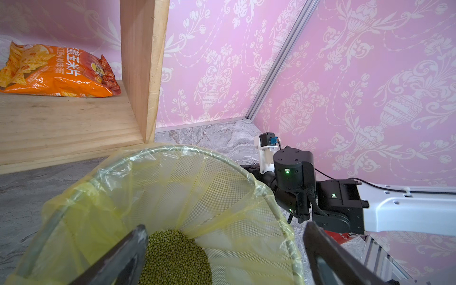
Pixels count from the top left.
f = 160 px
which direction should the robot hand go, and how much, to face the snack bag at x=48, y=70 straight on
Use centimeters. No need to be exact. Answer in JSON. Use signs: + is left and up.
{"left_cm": 28, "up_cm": 7}
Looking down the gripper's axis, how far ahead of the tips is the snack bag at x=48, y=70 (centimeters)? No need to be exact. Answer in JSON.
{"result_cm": 20}
